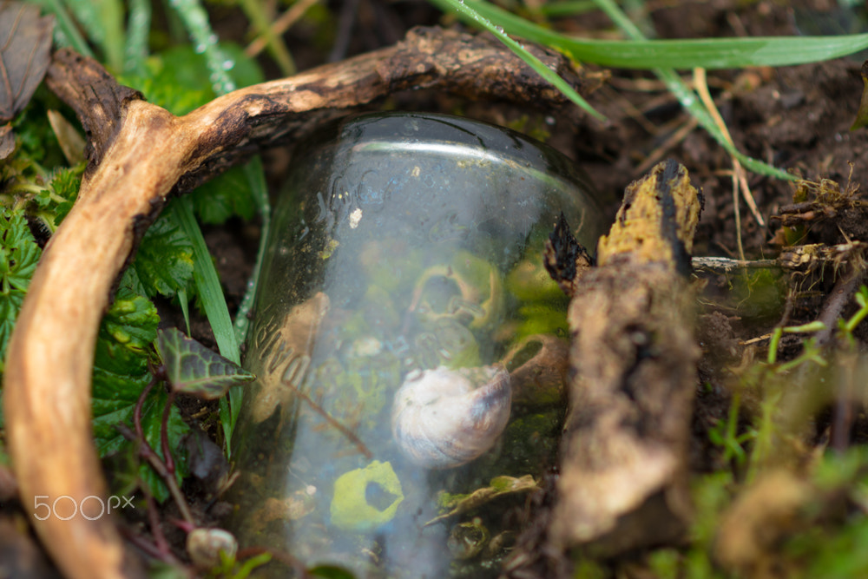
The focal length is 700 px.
which one closer to camera, the decaying log at (631, 376) or the small snail shell at (450, 414)?

the decaying log

What is the true 3D distance from the decaying log at (631, 376) to the grass blade at (207, 282)?

4.2 in

What is the depth value of the thin twig at (160, 470)?

5.5 in

Does the width of the small snail shell at (450, 414) exceed 0.6 in? Answer yes or no.

yes

depth of the grass blade at (207, 282)

6.9 in

